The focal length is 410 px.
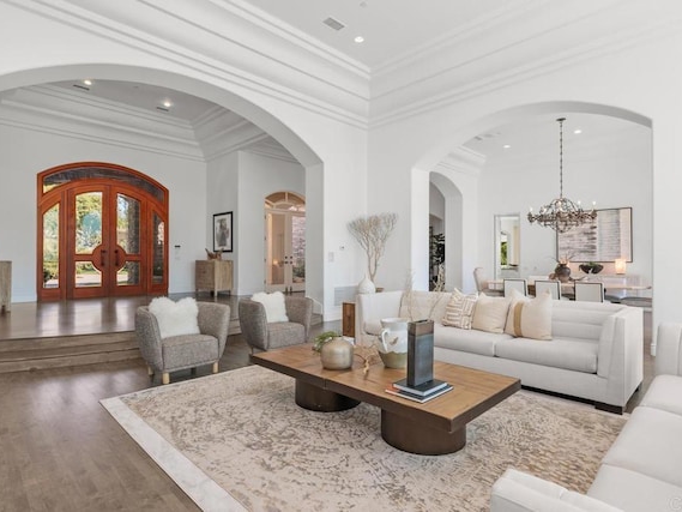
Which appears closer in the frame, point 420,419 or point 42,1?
point 420,419

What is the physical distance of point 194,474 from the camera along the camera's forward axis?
2.37 metres

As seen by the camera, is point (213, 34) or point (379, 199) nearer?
point (213, 34)

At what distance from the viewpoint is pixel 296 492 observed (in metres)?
2.19

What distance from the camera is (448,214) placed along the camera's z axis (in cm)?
1108

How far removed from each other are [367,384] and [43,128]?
8602 millimetres

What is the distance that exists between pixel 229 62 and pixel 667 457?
618cm

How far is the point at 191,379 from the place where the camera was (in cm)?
414

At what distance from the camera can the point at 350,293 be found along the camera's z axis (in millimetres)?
7740

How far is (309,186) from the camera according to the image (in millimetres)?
7654

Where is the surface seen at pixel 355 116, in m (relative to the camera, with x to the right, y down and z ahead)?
(0.28, -2.62, 7.65)

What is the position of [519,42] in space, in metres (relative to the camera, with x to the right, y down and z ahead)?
(2.48, -2.96, 5.59)

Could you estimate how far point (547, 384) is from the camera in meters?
3.56

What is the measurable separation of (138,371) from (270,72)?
178 inches

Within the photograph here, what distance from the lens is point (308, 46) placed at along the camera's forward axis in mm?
6156

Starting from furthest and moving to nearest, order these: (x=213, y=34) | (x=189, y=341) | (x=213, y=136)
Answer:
(x=213, y=136), (x=213, y=34), (x=189, y=341)

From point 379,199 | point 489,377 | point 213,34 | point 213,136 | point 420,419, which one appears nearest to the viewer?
point 420,419

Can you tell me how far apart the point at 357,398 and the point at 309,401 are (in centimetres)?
78

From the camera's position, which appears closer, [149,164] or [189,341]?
[189,341]

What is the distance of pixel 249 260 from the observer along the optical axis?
9.58 m

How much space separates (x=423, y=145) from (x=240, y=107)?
3.13 meters

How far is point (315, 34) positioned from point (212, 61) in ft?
5.14

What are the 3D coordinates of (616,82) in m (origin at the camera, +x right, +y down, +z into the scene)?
(3.48, -2.19, 5.05)
